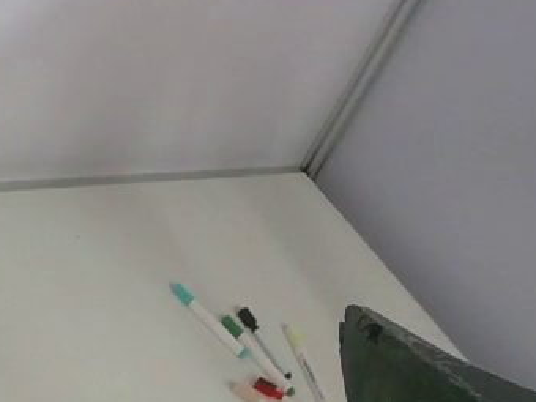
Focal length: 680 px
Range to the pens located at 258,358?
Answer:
803 mm
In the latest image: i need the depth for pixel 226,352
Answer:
789 mm
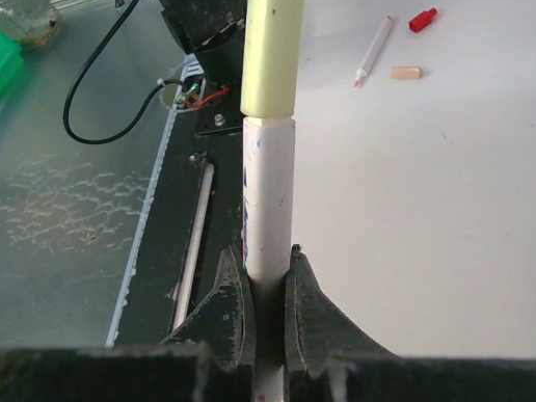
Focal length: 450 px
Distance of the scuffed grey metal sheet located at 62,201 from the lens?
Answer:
559 mm
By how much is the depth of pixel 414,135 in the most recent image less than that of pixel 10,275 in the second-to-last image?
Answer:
288 mm
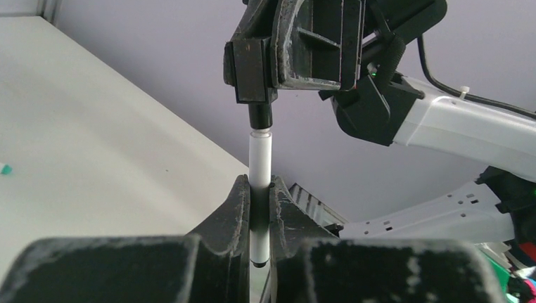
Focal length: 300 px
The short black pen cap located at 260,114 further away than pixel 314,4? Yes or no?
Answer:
no
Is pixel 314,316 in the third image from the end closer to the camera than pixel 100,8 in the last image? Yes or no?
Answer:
no
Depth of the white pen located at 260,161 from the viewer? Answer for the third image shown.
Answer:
119 mm
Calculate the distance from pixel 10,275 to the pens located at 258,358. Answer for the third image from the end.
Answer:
307 mm
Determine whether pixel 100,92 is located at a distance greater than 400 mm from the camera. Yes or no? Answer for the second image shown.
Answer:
yes
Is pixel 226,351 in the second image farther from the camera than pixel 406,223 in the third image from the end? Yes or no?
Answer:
no
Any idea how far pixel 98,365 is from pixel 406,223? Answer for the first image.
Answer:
583 mm
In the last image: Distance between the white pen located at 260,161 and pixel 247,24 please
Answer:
52 mm
